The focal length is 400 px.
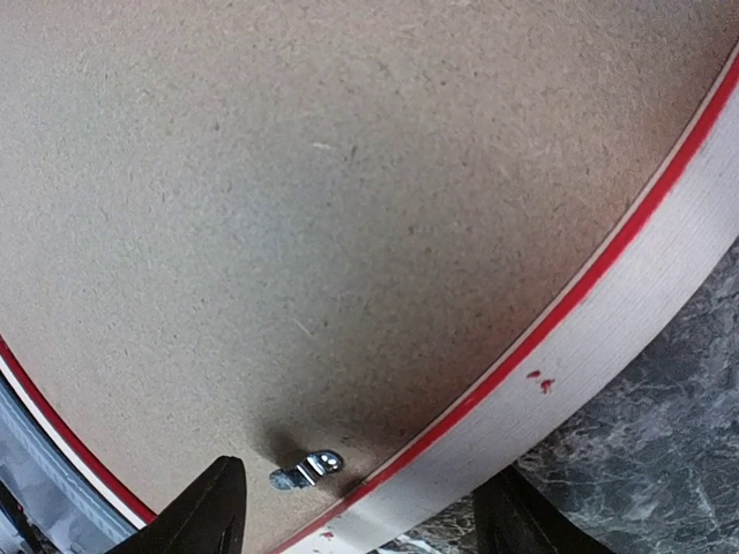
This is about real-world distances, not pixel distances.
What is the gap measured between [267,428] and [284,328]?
3.4 centimetres

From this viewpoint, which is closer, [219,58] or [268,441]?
[219,58]

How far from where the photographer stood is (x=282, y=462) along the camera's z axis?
0.103 meters

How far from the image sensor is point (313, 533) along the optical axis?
97mm

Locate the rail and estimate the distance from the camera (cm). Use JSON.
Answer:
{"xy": [612, 312], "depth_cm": 5.4}

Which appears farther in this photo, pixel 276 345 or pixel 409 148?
pixel 276 345

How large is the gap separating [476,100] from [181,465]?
5.66 inches

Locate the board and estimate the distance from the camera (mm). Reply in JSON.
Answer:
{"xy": [289, 208], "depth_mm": 76}

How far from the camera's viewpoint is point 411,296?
0.243ft

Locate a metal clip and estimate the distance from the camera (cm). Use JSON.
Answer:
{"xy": [306, 470], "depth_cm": 9.8}

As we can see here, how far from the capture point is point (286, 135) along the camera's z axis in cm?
7.1

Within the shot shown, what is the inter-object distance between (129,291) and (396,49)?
0.094 m

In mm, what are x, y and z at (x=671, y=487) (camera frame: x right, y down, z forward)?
(90, 60, 78)

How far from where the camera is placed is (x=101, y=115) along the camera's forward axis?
0.084 m

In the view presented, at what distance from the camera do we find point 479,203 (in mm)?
65

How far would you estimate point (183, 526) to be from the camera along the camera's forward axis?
60mm

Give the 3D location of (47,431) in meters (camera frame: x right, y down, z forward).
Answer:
(-0.164, 0.081, 0.153)

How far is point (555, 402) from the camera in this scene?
0.061m

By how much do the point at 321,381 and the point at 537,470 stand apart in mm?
63

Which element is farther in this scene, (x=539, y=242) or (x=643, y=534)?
(x=643, y=534)
